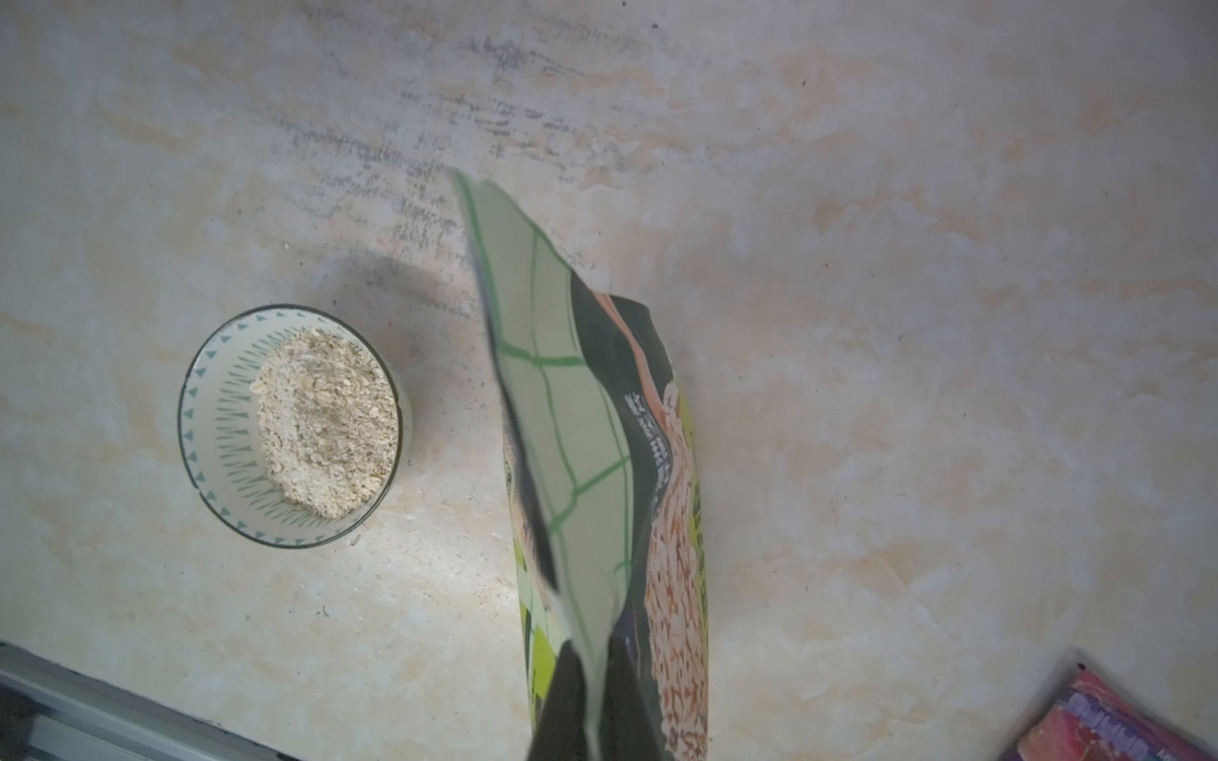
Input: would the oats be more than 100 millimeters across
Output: nope
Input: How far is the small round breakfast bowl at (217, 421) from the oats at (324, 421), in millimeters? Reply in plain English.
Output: The small round breakfast bowl and the oats are 53 millimeters apart.
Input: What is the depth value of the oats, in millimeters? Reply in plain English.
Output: The camera sees the oats at a depth of 229 millimeters.
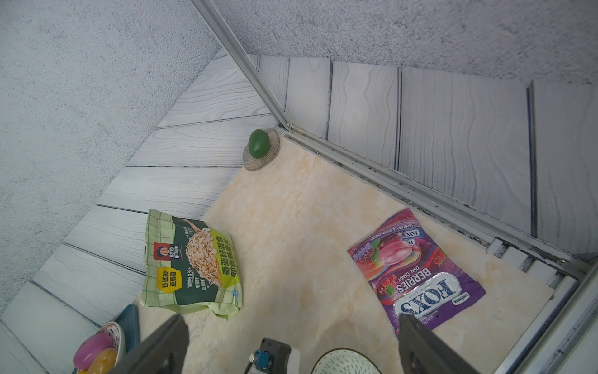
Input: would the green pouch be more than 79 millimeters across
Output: yep
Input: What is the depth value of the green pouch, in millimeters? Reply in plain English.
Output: The camera sees the green pouch at a depth of 415 millimeters.
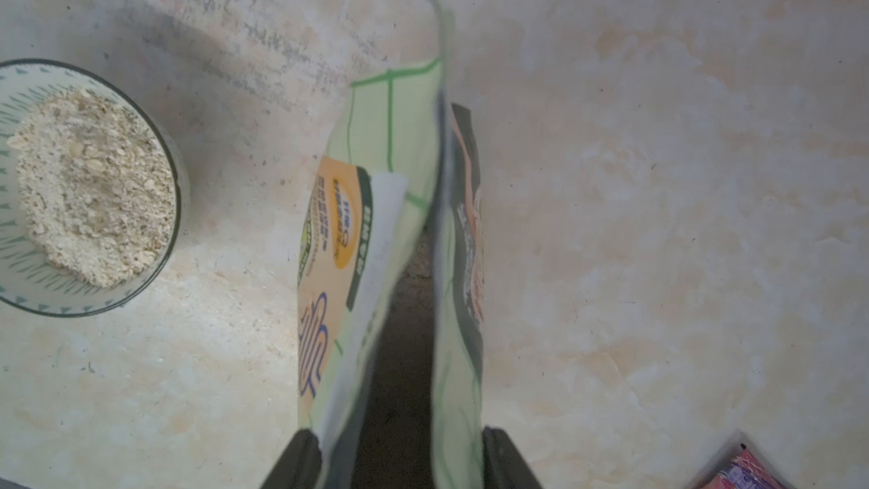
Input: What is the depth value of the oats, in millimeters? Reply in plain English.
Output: The camera sees the oats at a depth of 200 millimeters.
